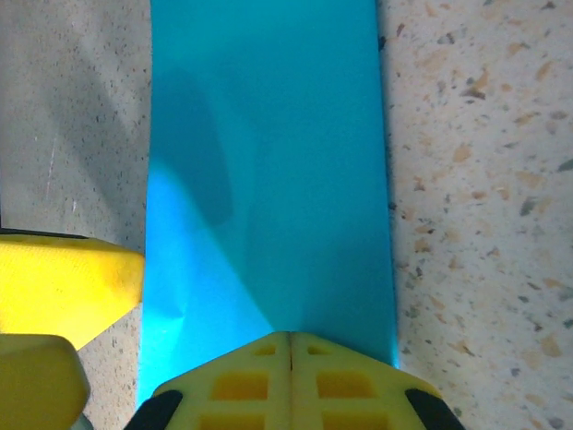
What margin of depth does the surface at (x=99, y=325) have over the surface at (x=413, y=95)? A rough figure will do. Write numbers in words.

Six centimetres

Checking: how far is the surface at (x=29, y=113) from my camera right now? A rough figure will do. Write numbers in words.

Thirty-three centimetres

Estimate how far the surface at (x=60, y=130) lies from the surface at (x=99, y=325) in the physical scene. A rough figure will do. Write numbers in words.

Nineteen centimetres

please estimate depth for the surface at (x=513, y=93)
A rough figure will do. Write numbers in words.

Six centimetres

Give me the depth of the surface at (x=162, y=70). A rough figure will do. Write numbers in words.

Thirteen centimetres

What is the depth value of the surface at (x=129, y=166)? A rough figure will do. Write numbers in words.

Seventeen centimetres

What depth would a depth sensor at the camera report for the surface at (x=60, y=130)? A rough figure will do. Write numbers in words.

Twenty-six centimetres

